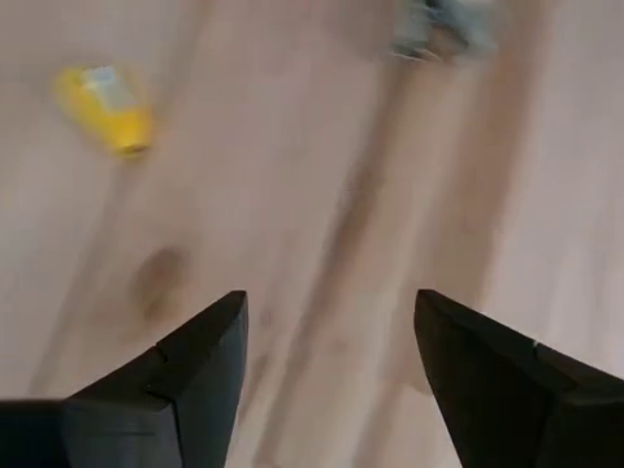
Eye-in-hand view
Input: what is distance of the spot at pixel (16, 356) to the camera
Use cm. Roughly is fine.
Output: About 16 centimetres.
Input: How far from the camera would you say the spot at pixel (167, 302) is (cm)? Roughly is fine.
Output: About 18 centimetres.
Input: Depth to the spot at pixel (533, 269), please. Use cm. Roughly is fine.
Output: About 23 centimetres.
